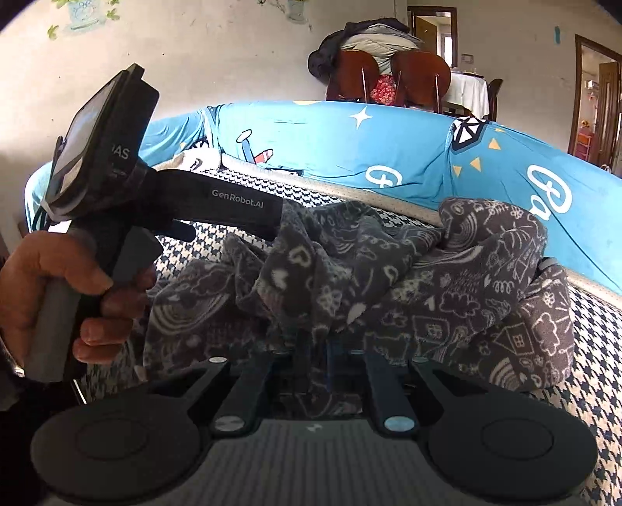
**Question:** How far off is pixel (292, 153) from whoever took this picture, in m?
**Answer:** ~0.613m

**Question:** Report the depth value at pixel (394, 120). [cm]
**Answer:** ~45.4cm

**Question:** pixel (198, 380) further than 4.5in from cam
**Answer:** no

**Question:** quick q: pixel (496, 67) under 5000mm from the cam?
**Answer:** yes

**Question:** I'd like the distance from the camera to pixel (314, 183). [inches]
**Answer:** ~22.3in

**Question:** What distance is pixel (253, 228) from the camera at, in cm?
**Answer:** ~17.7cm

